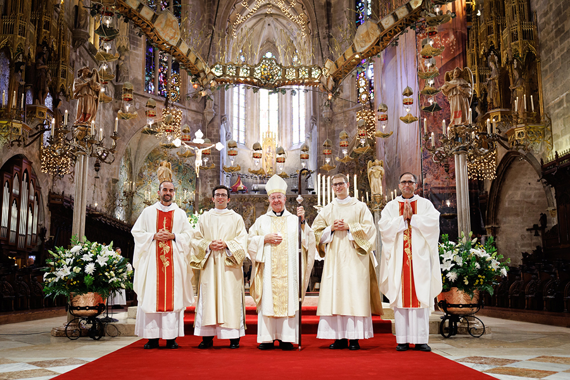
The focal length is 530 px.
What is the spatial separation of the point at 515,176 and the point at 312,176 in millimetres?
10680

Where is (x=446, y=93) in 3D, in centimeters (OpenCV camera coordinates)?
(259, -155, 848)

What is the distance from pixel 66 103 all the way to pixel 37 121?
1509mm

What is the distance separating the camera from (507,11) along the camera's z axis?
12.2m

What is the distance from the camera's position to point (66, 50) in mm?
13727

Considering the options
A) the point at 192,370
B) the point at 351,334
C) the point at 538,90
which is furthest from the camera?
the point at 538,90

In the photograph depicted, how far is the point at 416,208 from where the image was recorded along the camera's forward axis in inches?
227

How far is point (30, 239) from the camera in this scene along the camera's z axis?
12.8 meters

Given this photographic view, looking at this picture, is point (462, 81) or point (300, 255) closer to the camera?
point (300, 255)

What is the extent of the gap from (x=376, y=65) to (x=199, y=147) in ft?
40.2

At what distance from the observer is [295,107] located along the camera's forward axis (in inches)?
1055

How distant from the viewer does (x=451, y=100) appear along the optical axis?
8.33 m

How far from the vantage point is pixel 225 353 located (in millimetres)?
5039

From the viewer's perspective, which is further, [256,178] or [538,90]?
[256,178]

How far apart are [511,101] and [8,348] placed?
445 inches

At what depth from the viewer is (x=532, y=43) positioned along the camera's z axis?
38.7ft

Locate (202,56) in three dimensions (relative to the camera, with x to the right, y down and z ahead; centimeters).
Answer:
(-353, -572, 2252)

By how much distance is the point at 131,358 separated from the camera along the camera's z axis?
473cm

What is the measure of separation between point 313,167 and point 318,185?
13452mm

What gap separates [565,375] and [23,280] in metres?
9.99

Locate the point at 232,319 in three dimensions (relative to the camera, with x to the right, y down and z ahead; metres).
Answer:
(-0.55, 1.36, 5.54)

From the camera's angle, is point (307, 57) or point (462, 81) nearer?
point (462, 81)

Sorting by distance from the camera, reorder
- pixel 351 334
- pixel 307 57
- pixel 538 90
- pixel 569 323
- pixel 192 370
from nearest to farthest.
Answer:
pixel 192 370 → pixel 351 334 → pixel 569 323 → pixel 538 90 → pixel 307 57
